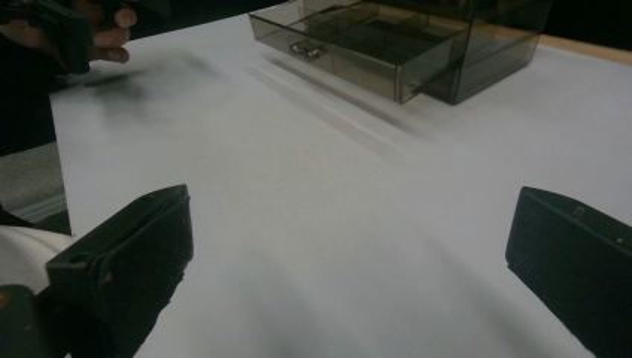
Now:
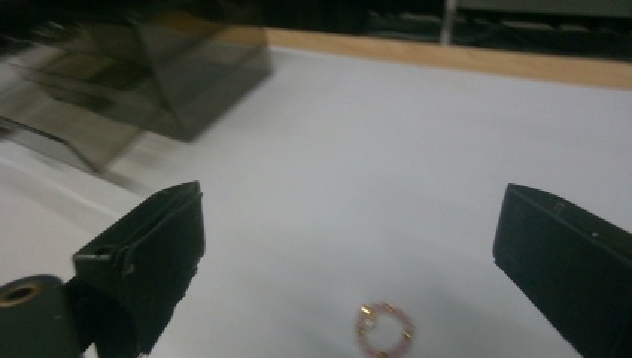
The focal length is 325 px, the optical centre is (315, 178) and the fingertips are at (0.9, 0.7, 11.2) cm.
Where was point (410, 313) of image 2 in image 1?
out of view
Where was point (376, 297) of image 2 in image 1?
out of view
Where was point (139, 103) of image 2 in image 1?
[443, 54]
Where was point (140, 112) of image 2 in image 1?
[440, 63]
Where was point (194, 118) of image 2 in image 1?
[464, 85]
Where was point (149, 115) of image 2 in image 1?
[441, 70]
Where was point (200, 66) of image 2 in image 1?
[486, 36]
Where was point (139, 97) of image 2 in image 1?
[446, 48]
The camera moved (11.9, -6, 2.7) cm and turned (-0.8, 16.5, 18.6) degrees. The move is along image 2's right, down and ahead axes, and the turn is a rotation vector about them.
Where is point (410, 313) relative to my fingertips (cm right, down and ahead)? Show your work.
Match in image 1: out of view, so can't triangulate
Estimated depth: about 15.8 cm
Right of the camera = (x - centre x) * depth / focal length = (410 - 315) * 15.8 / 325 = 4.6 cm
Down from the camera = (y - centre y) * depth / focal length = (313 - 178) * 15.8 / 325 = 6.6 cm
Offset = (right, down, depth) - fingertips = (4.6, 6.6, 15.8) - (0.9, 0.7, 11.2) = (3.7, 5.9, 4.6) cm
Is that point where the fingertips would close? no
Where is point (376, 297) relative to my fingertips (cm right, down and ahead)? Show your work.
Match in image 1: out of view, so can't triangulate
Estimated depth: about 16.5 cm
Right of the camera = (x - centre x) * depth / focal length = (376 - 315) * 16.5 / 325 = 3.1 cm
Down from the camera = (y - centre y) * depth / focal length = (297 - 178) * 16.5 / 325 = 6.0 cm
Offset = (right, down, depth) - fingertips = (3.1, 6.0, 16.5) - (0.9, 0.7, 11.2) = (2.2, 5.3, 5.3) cm
Is that point where the fingertips would close? no
